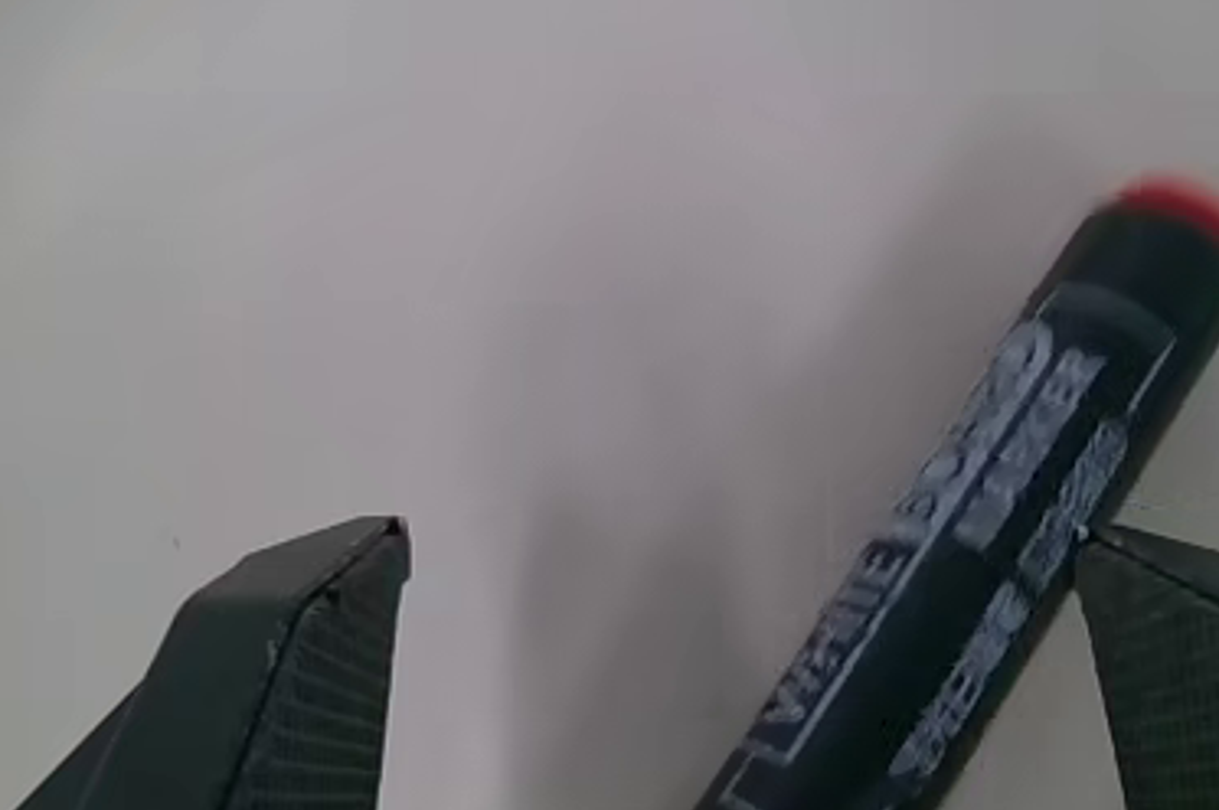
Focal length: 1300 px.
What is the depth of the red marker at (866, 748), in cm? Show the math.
Actual size ≈ 1.8 cm
Edges: (771, 686), (943, 798)
Size in the image = sqrt((943 - 771)^2 + (798 - 686)^2) = 205 px
Distance = focal length * actual size / size in the image = 1300 * 1.8 / 205 = 11.4 cm
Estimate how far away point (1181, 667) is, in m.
0.086
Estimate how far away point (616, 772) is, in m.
0.129
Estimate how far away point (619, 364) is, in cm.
14.0
